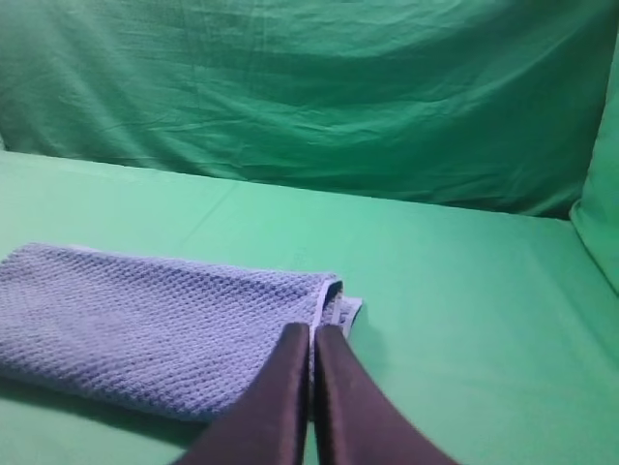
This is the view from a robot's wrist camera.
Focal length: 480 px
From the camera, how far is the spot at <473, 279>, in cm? about 58.6 centimeters
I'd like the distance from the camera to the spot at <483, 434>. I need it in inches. about 15.7 inches
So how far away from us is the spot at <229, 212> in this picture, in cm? about 73.5 centimeters
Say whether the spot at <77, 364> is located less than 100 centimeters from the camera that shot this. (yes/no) yes
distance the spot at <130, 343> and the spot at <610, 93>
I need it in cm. about 64.9 centimeters
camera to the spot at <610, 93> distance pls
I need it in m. about 0.624 meters
